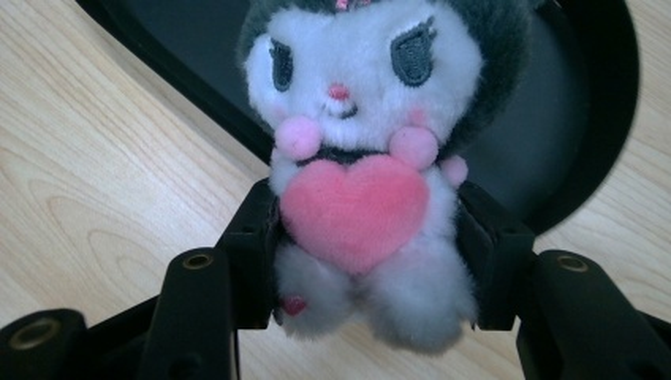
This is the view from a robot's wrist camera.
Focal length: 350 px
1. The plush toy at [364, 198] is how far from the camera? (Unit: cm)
7.3 centimeters
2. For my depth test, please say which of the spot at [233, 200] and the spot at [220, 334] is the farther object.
the spot at [233, 200]
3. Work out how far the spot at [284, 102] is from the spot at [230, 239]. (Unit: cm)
3.4 centimeters
